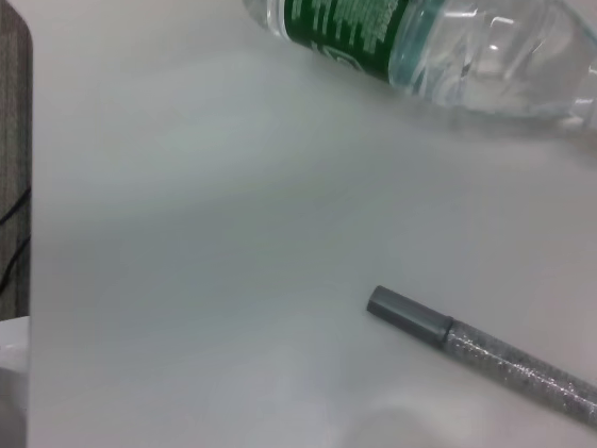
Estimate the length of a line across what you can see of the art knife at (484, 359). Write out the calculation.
Real size ≈ 1.5 cm
Endpoints: (479, 372), (495, 339)
Apparent size = √((495 - 479)² + (372 - 339)²) = 37 px
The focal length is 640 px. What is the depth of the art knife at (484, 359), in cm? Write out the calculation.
Distance = focal length × real size / apparent size = 640 × 1.5 / 37 = 25.9 cm
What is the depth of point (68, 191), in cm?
32.9
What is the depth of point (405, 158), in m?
0.291
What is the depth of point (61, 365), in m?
0.293
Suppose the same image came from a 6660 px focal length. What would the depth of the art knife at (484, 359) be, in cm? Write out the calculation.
Distance = focal length × real size / apparent size = 6660 × 1.5 / 37 = 270.0 cm
